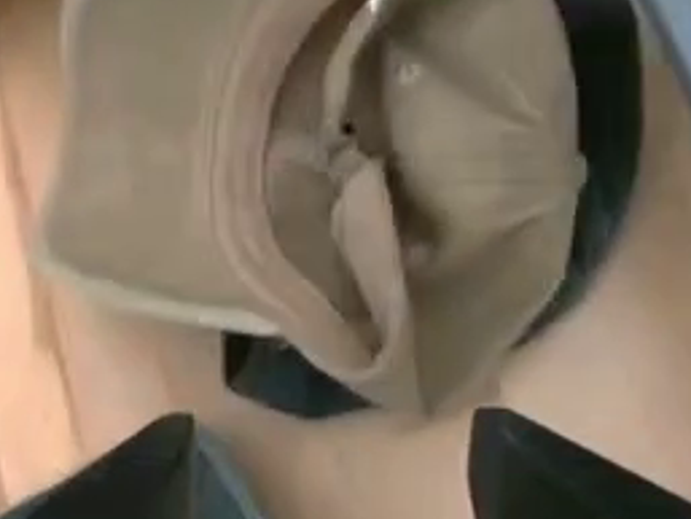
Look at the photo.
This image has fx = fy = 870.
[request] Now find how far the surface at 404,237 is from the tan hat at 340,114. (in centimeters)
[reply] About 5.5 cm.
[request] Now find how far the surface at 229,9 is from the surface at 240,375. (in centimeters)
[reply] About 14.4 cm.
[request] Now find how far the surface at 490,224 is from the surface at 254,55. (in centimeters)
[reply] About 11.4 cm.
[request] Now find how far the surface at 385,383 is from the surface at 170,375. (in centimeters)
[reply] About 13.9 cm.
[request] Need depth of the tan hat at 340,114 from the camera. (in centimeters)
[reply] Depth: 34.2 cm.
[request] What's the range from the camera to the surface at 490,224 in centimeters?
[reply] Depth: 32.3 cm.
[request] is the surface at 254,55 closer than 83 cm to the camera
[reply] Yep.
